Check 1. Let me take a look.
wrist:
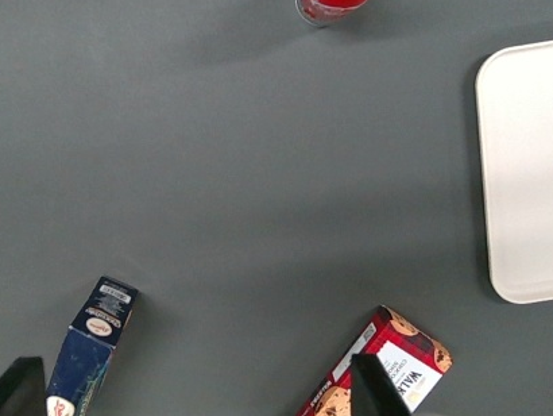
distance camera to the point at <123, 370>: 56 centimeters
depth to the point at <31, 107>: 50 centimeters
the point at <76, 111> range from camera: 50 centimeters
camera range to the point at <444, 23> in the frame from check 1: 51 centimeters
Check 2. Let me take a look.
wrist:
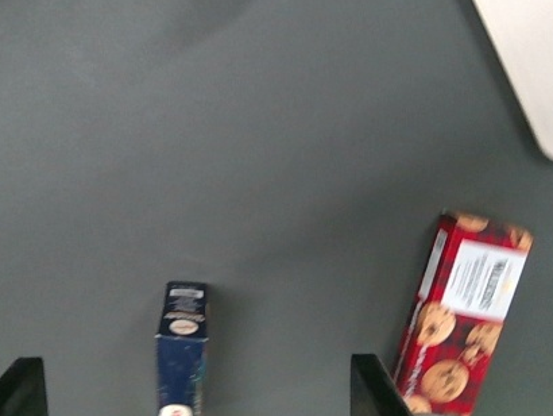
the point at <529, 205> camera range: 54 centimeters
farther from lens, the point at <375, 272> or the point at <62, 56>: the point at <375, 272>
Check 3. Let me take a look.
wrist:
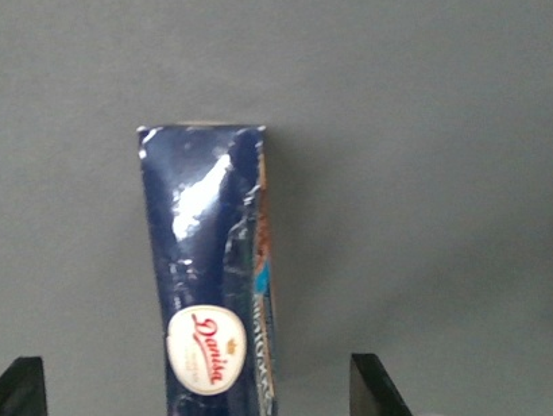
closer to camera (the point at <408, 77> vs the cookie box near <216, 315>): the cookie box near <216, 315>
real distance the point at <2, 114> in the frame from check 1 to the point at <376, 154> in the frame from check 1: 38 centimeters
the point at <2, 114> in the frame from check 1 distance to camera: 50 centimeters
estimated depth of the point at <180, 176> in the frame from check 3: 18 centimeters
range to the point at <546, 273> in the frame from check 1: 57 centimeters
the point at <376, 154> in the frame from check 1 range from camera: 53 centimeters
